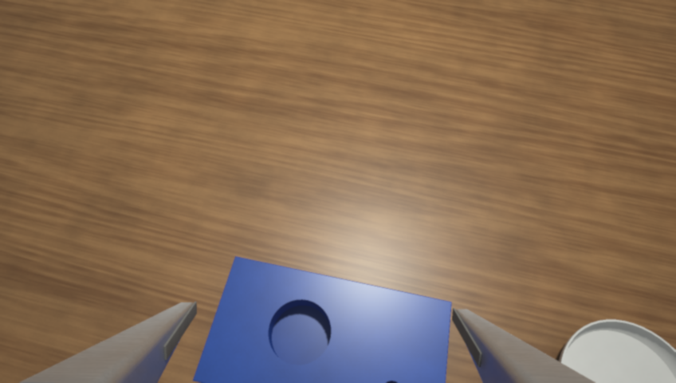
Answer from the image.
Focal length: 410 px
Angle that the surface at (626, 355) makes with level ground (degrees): 0
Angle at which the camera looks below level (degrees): 62
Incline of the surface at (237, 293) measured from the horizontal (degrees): 0
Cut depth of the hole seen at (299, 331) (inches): 0.7
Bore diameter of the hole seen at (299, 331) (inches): 1.5
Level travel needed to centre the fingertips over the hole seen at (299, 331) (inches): 0.8
